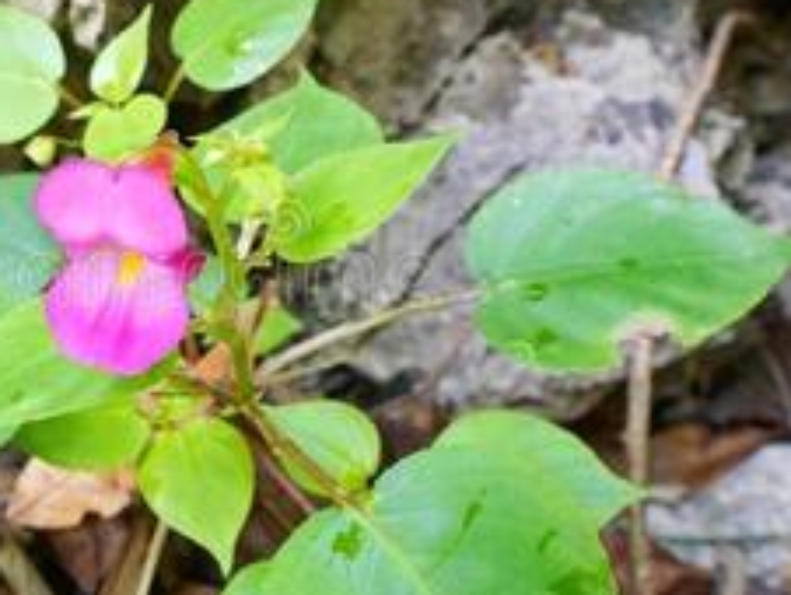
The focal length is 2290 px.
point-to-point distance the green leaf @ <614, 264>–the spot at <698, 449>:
7 inches
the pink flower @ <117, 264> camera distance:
20 inches
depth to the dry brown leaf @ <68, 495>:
26 inches
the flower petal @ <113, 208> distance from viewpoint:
19 inches
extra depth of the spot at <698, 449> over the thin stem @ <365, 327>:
5 inches
